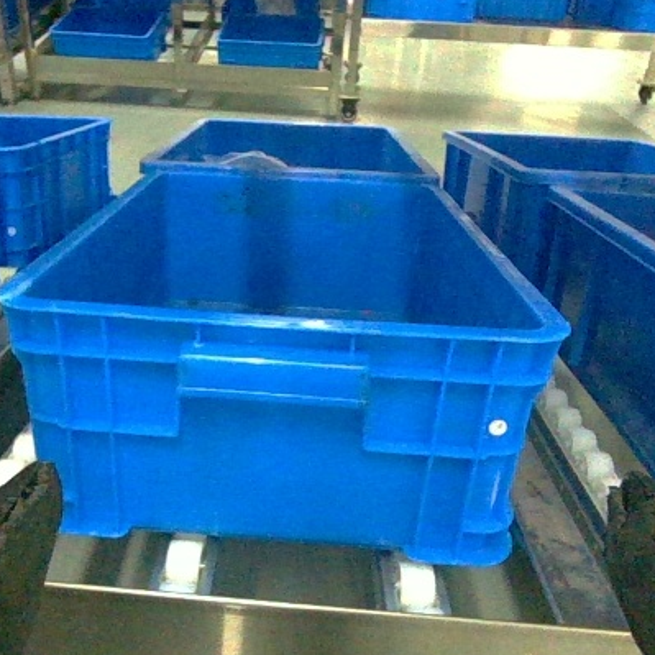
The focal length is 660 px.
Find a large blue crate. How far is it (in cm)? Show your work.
Position in the image: (258, 353)
Edges: (12, 337), (545, 380)
Span in the image = sqrt((545 - 12)^2 + (380 - 337)^2) = 535 px
Actual span ≈ 29.8 cm
Distance = focal length * actual span / span in the image = 660 * 29.8 / 535 = 36.8 cm
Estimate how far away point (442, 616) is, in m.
0.35
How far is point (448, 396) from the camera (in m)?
0.36
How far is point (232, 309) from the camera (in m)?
0.80
